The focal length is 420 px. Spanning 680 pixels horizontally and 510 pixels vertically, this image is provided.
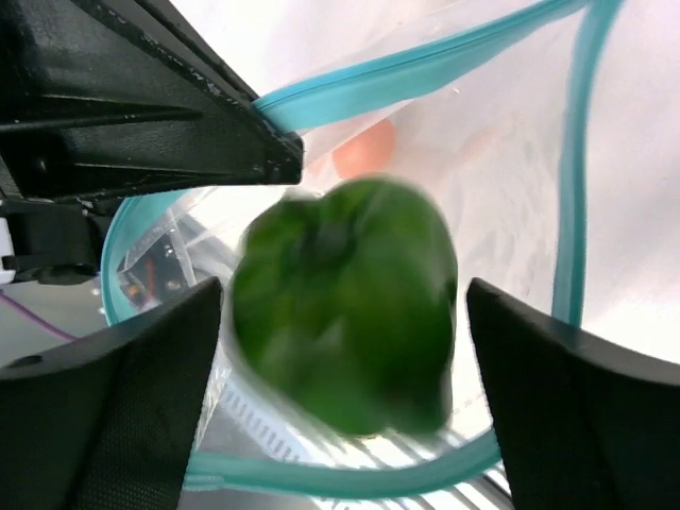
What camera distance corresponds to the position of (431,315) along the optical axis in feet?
0.431

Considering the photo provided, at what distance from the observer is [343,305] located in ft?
0.429

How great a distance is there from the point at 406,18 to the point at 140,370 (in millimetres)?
354

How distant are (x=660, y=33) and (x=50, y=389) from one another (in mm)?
366

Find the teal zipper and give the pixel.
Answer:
(425,74)

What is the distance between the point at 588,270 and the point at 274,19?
36.3 centimetres

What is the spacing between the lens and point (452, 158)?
33.4 centimetres

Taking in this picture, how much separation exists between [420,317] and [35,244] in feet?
1.296

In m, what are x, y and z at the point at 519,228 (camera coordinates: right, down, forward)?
(0.132, -0.022, 0.314)

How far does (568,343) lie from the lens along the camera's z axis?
91mm

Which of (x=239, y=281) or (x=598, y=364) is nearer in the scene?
(x=598, y=364)

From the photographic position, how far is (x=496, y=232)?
1.053 feet

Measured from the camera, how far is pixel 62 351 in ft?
0.287

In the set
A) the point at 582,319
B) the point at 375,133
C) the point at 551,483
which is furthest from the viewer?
the point at 375,133

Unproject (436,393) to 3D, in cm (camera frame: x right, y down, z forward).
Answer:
(3.0, 4.4, 13.5)

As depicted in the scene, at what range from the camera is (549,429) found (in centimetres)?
8.9

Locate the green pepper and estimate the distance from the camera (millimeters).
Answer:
(344,308), 130 millimeters

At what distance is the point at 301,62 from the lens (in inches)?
15.56

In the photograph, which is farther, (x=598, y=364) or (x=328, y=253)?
(x=328, y=253)
